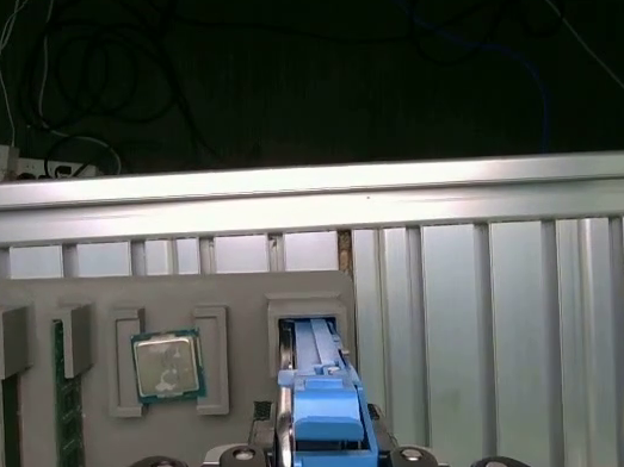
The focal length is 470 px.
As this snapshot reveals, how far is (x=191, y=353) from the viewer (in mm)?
251

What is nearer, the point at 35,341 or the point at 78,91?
the point at 35,341

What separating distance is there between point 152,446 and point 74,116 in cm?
102.9

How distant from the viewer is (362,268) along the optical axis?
277mm

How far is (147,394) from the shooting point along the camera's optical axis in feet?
0.82

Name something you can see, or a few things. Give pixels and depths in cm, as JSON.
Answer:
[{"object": "ribbed aluminium table", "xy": [483, 304], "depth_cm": 28.1}, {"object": "blue-railed dark grey metal disk", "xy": [321, 417], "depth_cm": 11.7}, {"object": "grey tray", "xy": [233, 292], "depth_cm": 26.4}]

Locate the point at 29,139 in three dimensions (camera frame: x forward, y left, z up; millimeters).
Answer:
(1081, 669, 222)

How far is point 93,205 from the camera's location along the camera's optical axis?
10.56 inches

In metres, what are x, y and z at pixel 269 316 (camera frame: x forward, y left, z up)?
(0.243, 0.022, -0.043)

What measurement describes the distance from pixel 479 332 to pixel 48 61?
1178 mm

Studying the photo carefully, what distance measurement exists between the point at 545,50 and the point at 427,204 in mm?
1082

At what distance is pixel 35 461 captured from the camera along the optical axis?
257 mm

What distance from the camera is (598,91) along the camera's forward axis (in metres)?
1.16

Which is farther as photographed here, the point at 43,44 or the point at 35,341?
the point at 43,44

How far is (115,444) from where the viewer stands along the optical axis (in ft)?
0.85

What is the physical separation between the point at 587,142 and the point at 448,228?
1076mm

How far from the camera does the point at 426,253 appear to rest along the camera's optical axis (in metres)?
0.28

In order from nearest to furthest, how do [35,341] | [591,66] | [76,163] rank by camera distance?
[35,341]
[76,163]
[591,66]
